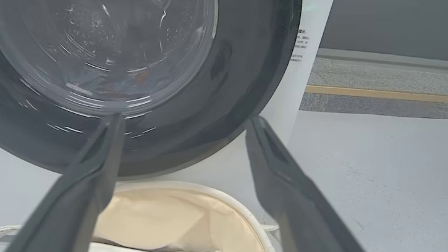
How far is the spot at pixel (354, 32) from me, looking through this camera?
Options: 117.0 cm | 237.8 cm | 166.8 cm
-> 166.8 cm
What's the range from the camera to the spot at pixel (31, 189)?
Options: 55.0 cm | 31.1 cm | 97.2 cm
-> 55.0 cm
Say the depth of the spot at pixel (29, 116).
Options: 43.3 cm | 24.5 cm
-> 43.3 cm
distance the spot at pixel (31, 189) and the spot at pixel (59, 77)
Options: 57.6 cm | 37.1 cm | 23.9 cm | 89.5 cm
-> 23.9 cm
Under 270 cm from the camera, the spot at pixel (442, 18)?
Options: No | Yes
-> Yes
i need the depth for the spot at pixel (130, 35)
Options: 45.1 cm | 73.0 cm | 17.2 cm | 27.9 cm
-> 45.1 cm
